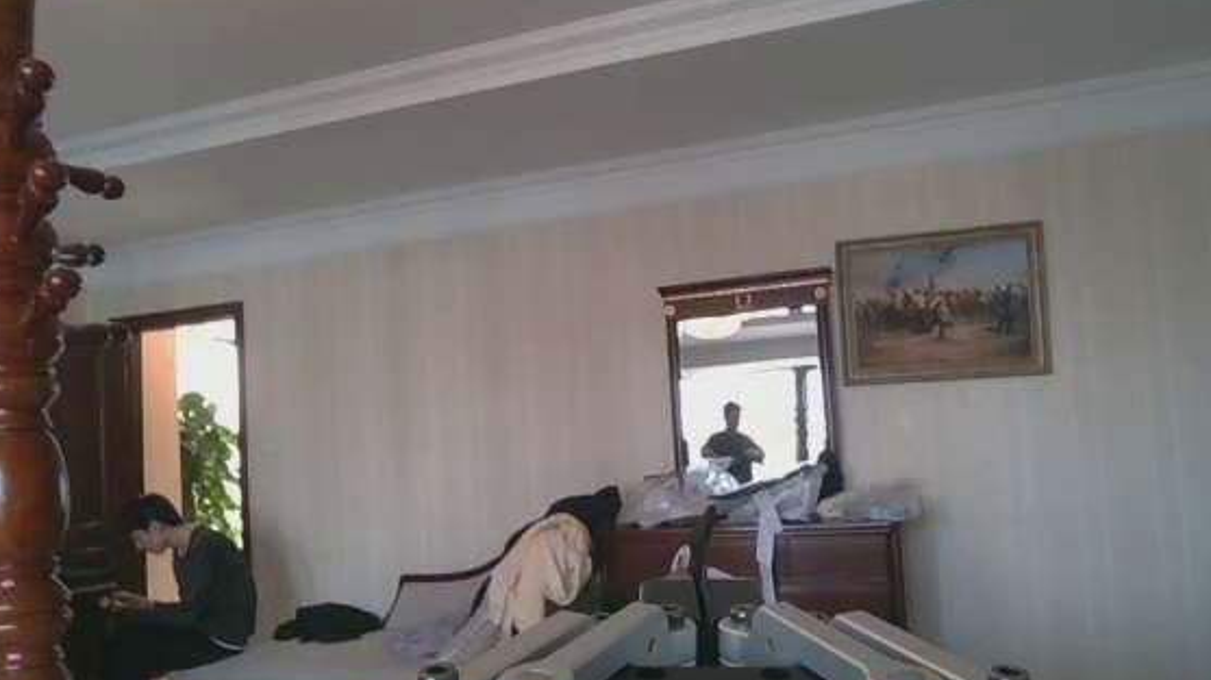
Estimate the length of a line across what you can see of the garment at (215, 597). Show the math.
True span ≈ 41.1 cm
Endpoints: (174, 570), (254, 624)
Span in pixels = sqrt((254 - 174)^2 + (624 - 570)^2) = 97 px
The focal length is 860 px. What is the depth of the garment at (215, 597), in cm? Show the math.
Depth = focal length * true span / span in pixels = 860 * 41.1 / 97 = 364.4 cm
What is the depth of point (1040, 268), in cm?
337.6
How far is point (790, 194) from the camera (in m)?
3.709
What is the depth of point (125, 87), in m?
3.139
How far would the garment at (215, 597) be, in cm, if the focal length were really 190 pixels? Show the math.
Depth = focal length * true span / span in pixels = 190 * 41.1 / 97 = 80.5 cm
